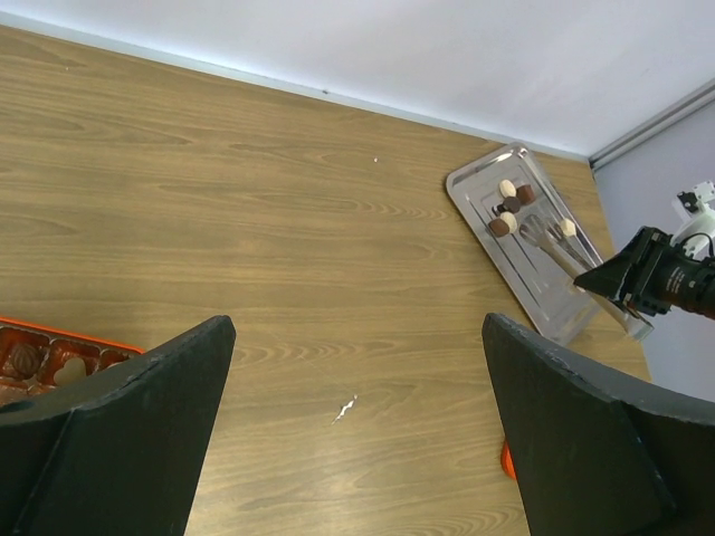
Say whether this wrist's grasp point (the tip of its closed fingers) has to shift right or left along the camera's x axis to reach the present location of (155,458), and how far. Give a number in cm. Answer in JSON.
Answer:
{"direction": "left", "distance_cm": 4.3}

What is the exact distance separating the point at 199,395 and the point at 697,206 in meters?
0.60

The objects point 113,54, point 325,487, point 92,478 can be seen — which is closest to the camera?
point 92,478

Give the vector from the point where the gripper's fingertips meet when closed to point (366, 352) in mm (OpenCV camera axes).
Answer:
(9, 91, 436)

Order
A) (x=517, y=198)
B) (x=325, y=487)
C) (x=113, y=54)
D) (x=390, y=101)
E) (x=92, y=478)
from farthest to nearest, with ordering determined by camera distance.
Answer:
(x=517, y=198) > (x=390, y=101) > (x=113, y=54) > (x=325, y=487) > (x=92, y=478)

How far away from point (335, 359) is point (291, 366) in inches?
2.38

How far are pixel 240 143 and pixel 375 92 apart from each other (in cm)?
26.0

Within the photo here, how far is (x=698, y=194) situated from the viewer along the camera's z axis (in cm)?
51.4

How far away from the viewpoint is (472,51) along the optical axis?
67.2 cm

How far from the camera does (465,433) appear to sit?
60.8 cm

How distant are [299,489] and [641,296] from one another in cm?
46.9

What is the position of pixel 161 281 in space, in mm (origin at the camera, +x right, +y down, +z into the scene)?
(-231, 12, 503)

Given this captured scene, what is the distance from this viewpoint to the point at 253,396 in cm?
50.5

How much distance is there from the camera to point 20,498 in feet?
0.20

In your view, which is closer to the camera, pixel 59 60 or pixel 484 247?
pixel 59 60

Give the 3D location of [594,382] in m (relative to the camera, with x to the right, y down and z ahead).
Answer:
(0.045, 0.022, 0.084)

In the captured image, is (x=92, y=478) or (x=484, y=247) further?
(x=484, y=247)

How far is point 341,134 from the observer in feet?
2.27

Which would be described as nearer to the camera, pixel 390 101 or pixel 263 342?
pixel 263 342

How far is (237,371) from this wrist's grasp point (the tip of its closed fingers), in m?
0.40

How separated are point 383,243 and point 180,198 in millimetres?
287

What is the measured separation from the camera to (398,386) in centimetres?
58.8

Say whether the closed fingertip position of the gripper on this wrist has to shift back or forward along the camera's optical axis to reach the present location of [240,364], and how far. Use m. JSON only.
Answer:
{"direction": "forward", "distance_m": 0.362}

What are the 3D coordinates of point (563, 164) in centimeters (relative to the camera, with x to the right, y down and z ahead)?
(43.7, -23.1, 93.8)

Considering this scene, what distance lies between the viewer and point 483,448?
0.61 meters

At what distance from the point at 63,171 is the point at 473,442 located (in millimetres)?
623

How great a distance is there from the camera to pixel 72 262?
1.542ft
